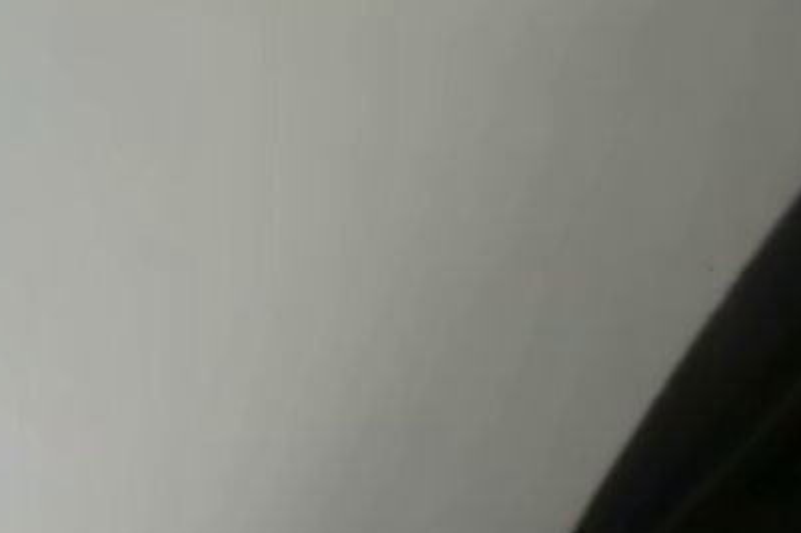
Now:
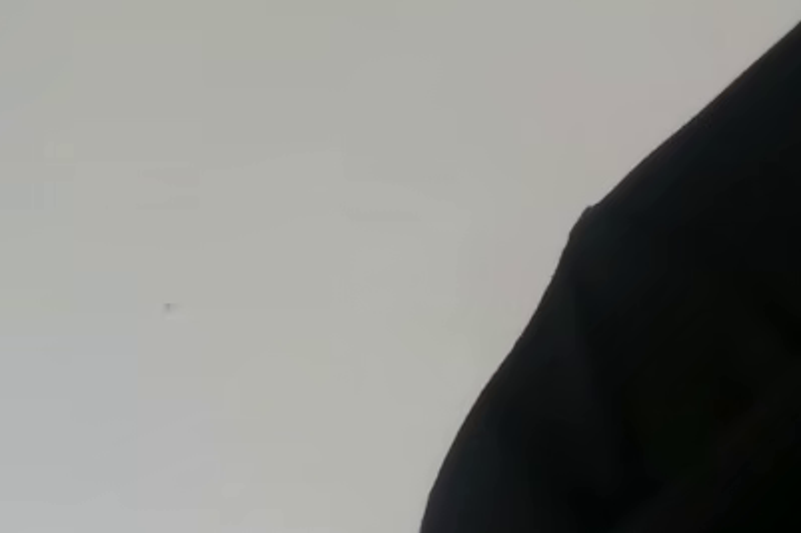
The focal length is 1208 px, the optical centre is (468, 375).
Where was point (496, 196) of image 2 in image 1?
out of view
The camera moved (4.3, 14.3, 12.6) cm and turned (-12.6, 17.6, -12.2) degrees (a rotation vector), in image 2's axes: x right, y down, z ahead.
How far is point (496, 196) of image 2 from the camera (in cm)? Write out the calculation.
Same point in image 1: out of view, so can't triangulate
Depth ~ 25.6 cm
